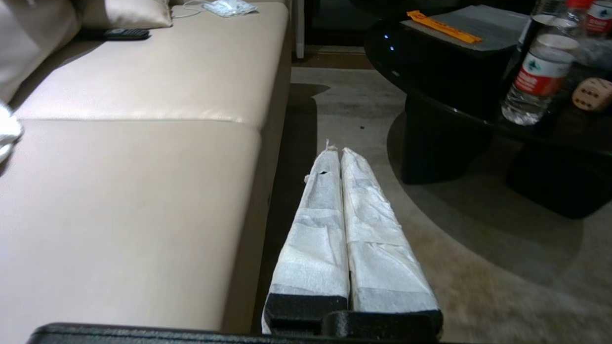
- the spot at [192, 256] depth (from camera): 367 mm
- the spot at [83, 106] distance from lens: 641 mm
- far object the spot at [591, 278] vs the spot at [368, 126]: the spot at [368, 126]
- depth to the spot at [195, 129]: 574 mm
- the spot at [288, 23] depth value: 1115 mm
